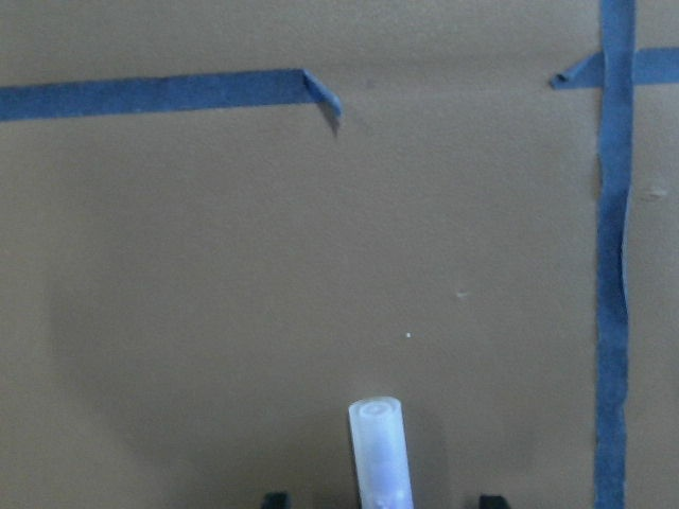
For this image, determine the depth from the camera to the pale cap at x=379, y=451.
Seen from the camera, the pale cap at x=379, y=451 lies at a depth of 14.5 cm.
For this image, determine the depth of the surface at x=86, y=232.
Seen from the camera, the surface at x=86, y=232 lies at a depth of 15.0 cm.
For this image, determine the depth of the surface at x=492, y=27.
Seen from the camera, the surface at x=492, y=27 lies at a depth of 14.2 cm.
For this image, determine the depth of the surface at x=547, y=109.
Seen from the camera, the surface at x=547, y=109 lies at a depth of 14.4 cm.
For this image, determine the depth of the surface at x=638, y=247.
Seen from the camera, the surface at x=638, y=247 lies at a depth of 14.8 cm.
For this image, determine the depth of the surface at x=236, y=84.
Seen from the camera, the surface at x=236, y=84 lies at a depth of 14.5 cm.
